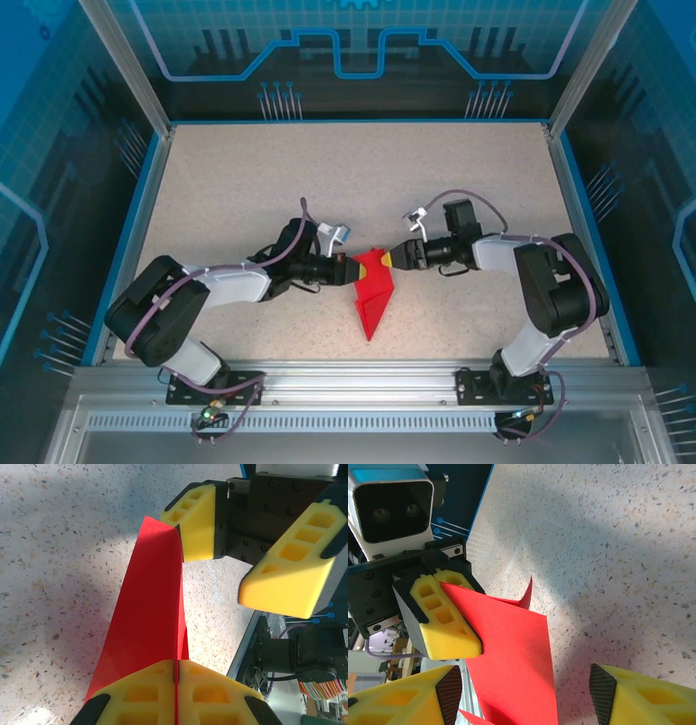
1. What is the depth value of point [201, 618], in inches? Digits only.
10.9
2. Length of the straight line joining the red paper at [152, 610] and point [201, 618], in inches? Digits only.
7.2
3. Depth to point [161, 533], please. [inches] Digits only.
4.2
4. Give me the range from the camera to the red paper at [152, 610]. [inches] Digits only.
4.0
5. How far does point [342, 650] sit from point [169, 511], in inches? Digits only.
12.9
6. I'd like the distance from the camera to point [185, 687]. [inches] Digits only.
2.6
